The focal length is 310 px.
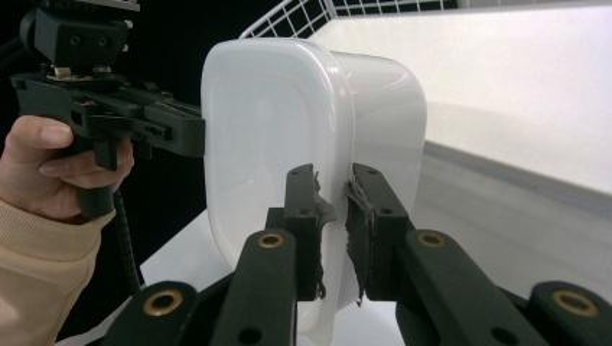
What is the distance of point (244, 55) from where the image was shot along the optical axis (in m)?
0.149

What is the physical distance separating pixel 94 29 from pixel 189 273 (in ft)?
1.242

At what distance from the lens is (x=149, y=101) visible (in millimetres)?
211

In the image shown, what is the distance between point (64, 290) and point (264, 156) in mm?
276

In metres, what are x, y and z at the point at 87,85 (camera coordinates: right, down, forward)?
(-0.148, -0.059, 0.211)

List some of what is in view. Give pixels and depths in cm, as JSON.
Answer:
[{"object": "tub", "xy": [289, 121], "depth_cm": 12.8}]

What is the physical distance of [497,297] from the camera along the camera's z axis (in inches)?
2.03

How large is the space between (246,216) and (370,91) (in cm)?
9.8

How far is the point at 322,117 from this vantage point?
0.103 metres

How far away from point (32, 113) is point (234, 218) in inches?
5.82

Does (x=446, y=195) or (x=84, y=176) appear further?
(x=446, y=195)

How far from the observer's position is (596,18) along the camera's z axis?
0.668ft

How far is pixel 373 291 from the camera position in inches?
3.04

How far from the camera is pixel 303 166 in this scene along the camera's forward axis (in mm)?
108

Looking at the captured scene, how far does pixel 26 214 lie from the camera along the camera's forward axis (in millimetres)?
255

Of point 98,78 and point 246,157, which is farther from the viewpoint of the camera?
point 98,78

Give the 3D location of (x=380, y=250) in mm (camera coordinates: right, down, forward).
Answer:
(18, 18, 74)
